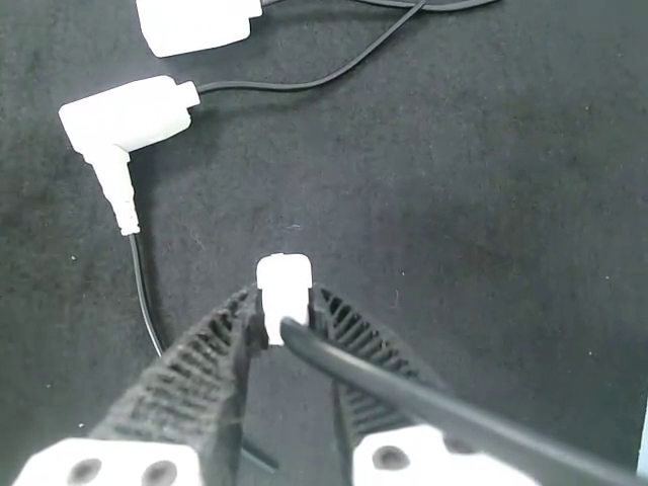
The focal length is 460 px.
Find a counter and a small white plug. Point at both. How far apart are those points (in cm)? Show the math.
Counter: at (456, 203), depth ~ 22.7 cm
Small white plug: at (285, 276), depth ~ 12.6 cm
Offset across the image ~ 8.2 cm
Depth offset = 22.7 - 12.6 = 10.1 cm
Total distance = sqrt(offset across the image**2 + depth offset**2) = sqrt(8.2**2 + 10.1**2) = 13.0 cm
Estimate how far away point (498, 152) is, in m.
0.23
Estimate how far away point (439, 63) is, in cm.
23.6
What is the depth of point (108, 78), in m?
0.22
